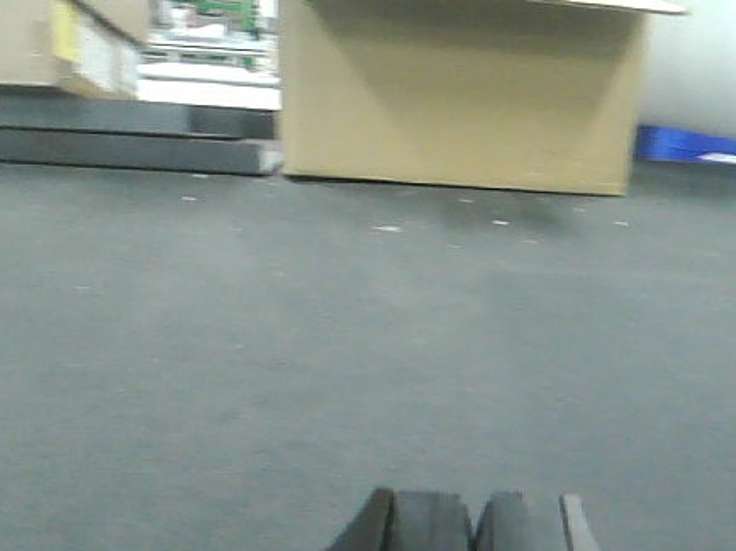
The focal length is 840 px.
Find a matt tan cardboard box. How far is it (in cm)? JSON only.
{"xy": [512, 94], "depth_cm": 104.3}
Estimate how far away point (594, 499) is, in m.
0.40
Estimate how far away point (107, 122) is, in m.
1.02
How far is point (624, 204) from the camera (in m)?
1.06
